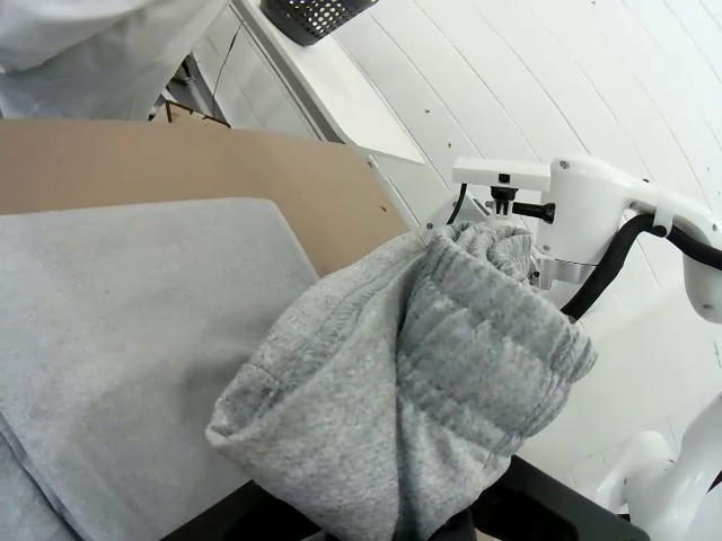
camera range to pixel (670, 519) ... 432 millimeters
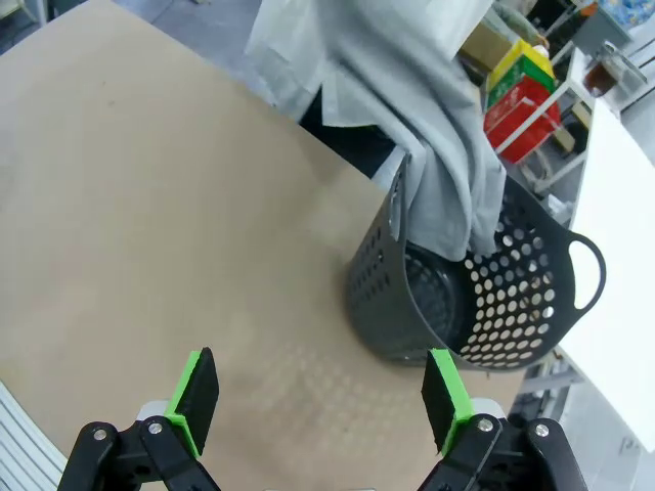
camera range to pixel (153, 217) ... 463 millimeters
